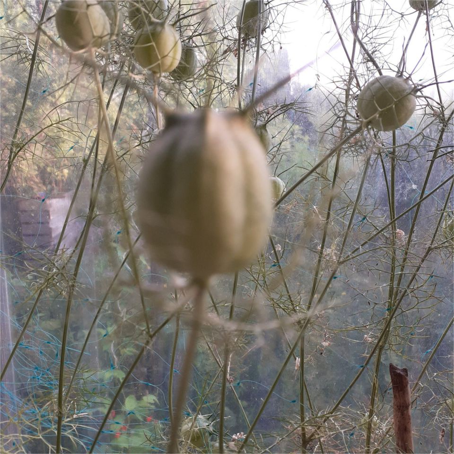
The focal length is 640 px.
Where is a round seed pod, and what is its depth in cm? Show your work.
Pixel: (205, 195)
Opposite edges: (201, 278), (209, 109)
Size in pixels = √((209 - 201)² + (278 - 109)²) = 169 px
True size ≈ 2.5 cm
Depth = focal length × true size / size in pixels = 640 × 2.5 / 169 = 9.5 cm
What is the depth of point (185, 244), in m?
0.10
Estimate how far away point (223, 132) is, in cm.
9.5
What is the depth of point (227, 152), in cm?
9.4
